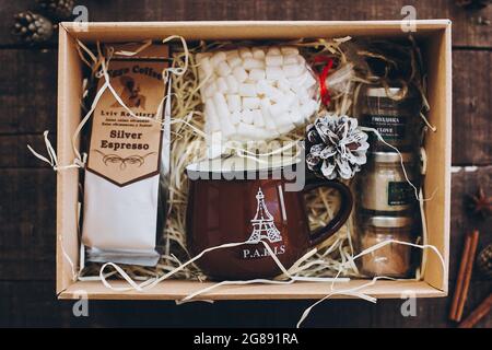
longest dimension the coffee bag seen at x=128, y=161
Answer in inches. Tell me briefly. Looks like 6.6 in.
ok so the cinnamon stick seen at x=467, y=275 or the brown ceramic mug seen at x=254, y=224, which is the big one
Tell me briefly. The brown ceramic mug, I'd say.
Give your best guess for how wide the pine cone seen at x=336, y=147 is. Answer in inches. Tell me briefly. Something like 1.9 in.
